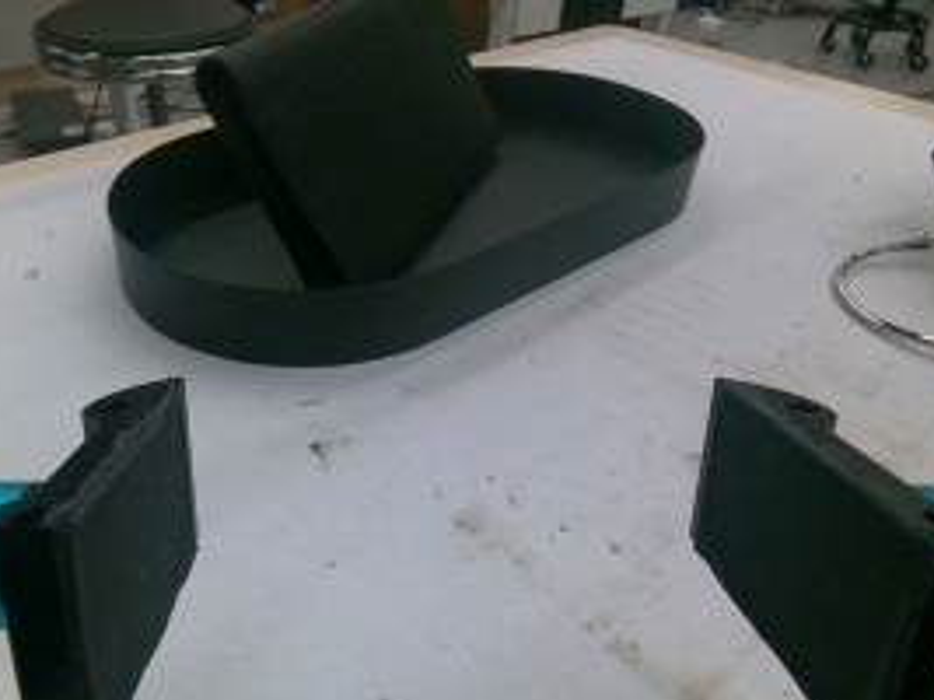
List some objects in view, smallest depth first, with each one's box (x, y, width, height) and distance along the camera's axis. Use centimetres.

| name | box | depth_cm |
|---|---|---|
| black wallet | [196, 0, 301, 287] | 29.1 |
| black oval tray | [108, 70, 595, 294] | 39.7 |

